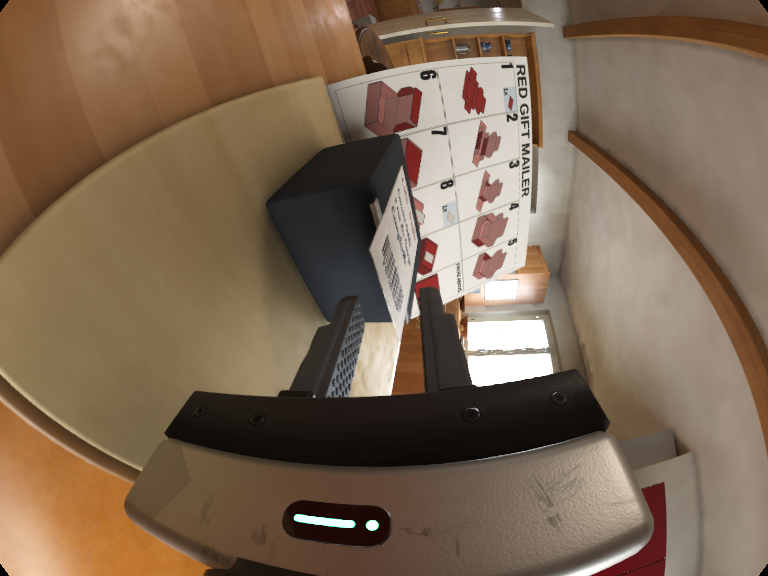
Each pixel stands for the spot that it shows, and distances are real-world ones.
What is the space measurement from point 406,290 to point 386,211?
0.066 meters

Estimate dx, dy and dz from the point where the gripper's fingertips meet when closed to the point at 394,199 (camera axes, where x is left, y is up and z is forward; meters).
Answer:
(-0.003, 0.069, 0.031)

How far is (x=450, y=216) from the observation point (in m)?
0.427

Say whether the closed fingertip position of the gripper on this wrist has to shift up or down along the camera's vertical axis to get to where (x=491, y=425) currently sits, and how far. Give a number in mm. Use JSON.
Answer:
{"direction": "down", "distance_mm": 17}

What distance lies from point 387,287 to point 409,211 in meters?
0.097

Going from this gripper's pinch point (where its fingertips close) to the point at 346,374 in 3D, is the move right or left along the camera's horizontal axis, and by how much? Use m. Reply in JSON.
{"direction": "left", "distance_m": 0.018}

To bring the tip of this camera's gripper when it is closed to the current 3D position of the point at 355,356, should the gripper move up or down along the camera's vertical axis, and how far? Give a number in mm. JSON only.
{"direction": "down", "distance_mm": 21}

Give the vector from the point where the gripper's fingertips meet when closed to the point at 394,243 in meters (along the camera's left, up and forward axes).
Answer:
(-0.003, 0.039, 0.026)

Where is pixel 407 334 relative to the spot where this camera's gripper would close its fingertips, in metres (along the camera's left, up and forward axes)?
(-0.268, -0.526, 3.101)

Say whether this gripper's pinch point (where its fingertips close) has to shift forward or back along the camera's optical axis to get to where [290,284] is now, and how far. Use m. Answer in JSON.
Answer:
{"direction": "forward", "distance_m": 0.043}

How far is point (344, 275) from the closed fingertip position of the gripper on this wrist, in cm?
5.8

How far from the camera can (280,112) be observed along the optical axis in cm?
17.5

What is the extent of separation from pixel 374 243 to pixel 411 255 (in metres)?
0.094

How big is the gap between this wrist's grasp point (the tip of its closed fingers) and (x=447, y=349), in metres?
0.061

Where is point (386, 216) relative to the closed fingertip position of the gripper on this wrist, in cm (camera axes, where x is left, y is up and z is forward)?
(0.2, 5.2, 1.0)

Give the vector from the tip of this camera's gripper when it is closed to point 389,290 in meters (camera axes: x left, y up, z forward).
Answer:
(0.001, 0.009, 0.012)

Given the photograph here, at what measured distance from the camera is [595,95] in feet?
6.011

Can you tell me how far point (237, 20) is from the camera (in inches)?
4.85

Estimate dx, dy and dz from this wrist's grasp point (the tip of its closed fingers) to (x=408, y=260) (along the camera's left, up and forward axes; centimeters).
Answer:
(-1.5, 3.2, 6.6)

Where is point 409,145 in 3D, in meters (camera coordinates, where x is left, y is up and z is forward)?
(-0.033, 0.184, 0.336)
